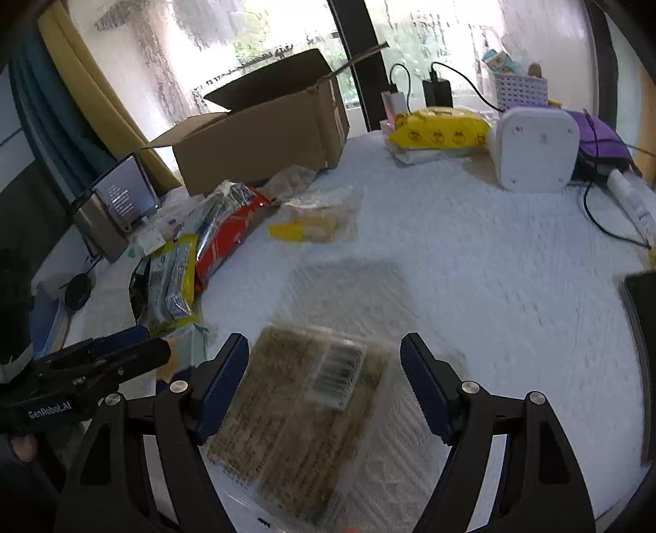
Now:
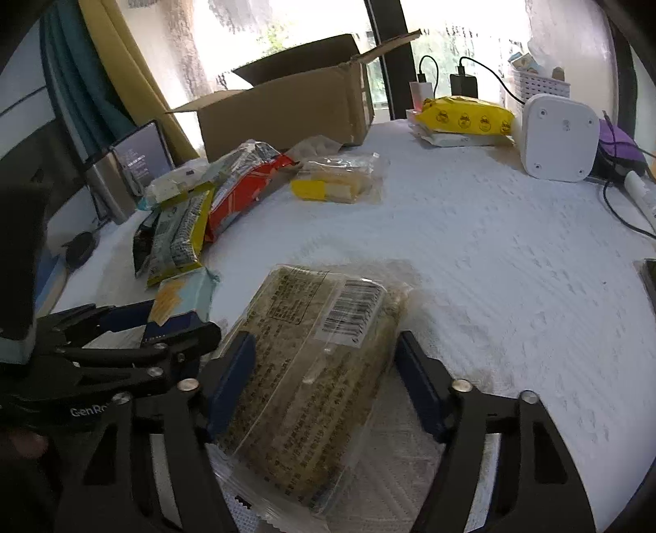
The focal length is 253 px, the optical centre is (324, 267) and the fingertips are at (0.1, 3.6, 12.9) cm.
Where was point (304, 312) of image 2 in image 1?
[295, 370]
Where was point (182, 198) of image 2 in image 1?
[169, 247]
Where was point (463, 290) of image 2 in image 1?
[436, 338]
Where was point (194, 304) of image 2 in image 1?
[191, 359]
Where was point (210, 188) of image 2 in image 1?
[193, 239]
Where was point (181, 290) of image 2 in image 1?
[179, 346]
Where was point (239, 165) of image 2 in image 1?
[217, 212]
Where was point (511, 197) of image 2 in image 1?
[486, 221]
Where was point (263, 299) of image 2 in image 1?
[258, 357]
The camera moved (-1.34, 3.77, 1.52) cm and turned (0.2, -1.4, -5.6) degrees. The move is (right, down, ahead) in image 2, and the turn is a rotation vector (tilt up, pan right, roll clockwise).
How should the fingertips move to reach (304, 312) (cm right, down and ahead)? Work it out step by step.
In image 1: (295, 370)
Lens distortion: too large to triangulate
Depth: about 12.6 cm
Right of the camera = (x - centre x) * depth / focal length = (304 - 324) * 12.6 / 253 = -1.0 cm
Down from the camera = (y - centre y) * depth / focal length = (312 - 267) * 12.6 / 253 = 2.2 cm
Offset = (right, down, depth) - fingertips = (-1.0, 2.2, 12.6) - (0.1, 3.6, 12.9) = (-1.1, -1.4, -0.3) cm
Between the fingers? maybe
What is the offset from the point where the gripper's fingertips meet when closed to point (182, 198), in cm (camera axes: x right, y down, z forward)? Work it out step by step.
In image 1: (169, 247)
Lens distortion: too large to triangulate
Depth: about 23.9 cm
Right of the camera: about -15.6 cm
Down from the camera: about -7.7 cm
Offset = (right, down, depth) - fingertips = (-15.6, -7.7, 23.9) - (0.1, 3.6, 12.9) = (-15.7, -11.3, 11.0) cm
Between the fingers? no
